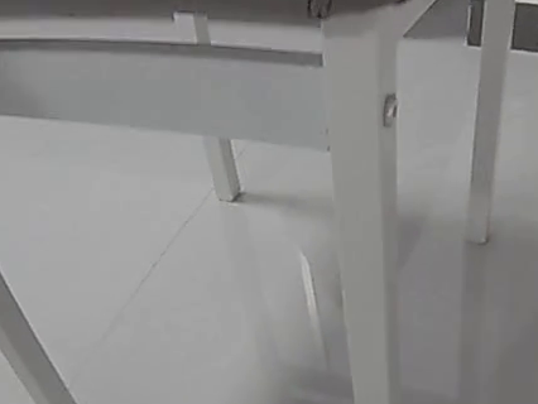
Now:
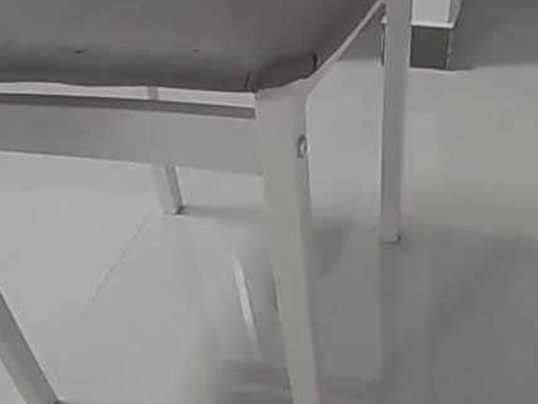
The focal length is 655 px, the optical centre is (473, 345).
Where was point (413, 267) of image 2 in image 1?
[502, 272]
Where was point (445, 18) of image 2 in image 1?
out of view
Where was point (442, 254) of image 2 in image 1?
[537, 259]
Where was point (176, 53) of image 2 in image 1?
out of view
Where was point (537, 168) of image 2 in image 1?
out of view
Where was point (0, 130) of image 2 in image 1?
out of view
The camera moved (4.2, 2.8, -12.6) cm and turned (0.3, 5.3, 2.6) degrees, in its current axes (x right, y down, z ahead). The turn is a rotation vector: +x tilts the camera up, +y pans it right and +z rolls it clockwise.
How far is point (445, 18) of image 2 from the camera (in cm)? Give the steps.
Match in image 1: out of view, so can't triangulate
Depth by eye ~ 121.6 cm
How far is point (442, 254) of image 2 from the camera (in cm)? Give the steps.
Match in image 1: (537, 259)
Lens distortion: small
Without the rotation = (537, 259) rotated by (-0.3, -5.3, -2.6) degrees = (472, 261)
Shift in x = 472 - 442 = 30 px
Pixels from centre = 472 - 473 = -1 px
Depth = (focal length * move right - pixels from centre * move ahead) / shift = (655 * 4.2 - (-1) * (-12.6)) / 30 = (2751 - 12.6) / 30 = 2738.4 / 30 = 91.3 cm
